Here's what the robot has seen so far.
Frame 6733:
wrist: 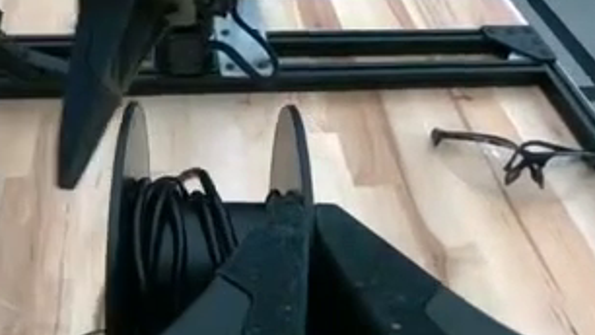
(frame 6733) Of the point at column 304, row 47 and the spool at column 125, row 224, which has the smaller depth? the spool at column 125, row 224
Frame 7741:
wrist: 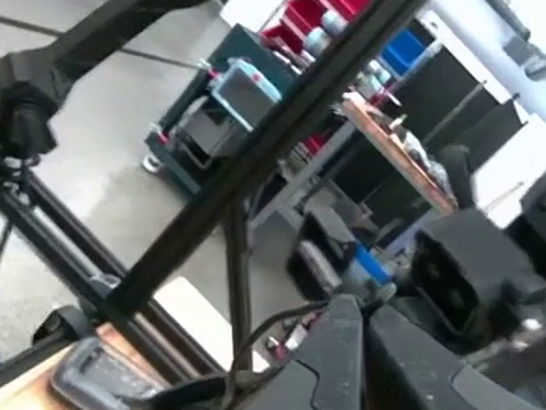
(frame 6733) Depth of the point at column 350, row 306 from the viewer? 0.078 m
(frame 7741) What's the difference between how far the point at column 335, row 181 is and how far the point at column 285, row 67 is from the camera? 1.216 m
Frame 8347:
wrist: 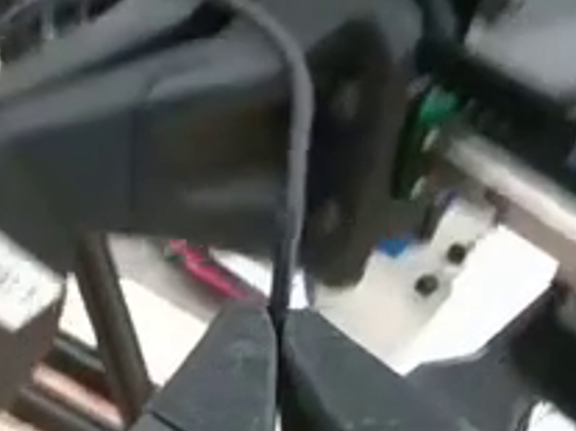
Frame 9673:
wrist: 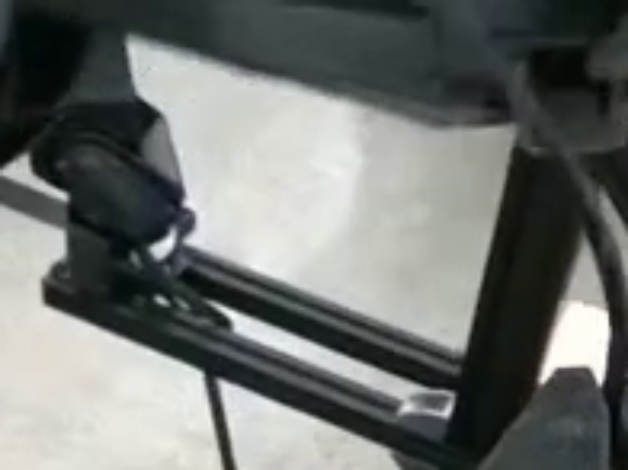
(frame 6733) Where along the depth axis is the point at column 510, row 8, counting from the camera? 0.759 m
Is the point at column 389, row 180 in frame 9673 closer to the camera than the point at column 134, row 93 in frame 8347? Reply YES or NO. NO
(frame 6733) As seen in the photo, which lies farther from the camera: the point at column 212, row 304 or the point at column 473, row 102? the point at column 473, row 102
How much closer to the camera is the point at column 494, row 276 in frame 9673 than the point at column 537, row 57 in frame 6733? 0.178 m
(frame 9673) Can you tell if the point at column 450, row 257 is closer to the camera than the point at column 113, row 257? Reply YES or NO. NO
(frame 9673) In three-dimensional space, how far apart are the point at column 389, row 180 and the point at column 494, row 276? 1.650 m
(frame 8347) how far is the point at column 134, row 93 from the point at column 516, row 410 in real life 0.423 m
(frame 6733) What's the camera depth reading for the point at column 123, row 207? 0.117 m
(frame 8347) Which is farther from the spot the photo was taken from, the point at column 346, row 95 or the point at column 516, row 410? the point at column 516, row 410
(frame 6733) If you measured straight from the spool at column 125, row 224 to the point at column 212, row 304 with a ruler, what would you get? 0.055 m
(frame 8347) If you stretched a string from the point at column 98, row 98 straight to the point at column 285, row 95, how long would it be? 0.031 m
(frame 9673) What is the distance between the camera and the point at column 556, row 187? 0.442 m
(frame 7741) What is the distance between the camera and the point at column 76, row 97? 2.626 m
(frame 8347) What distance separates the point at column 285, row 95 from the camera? 0.152 m
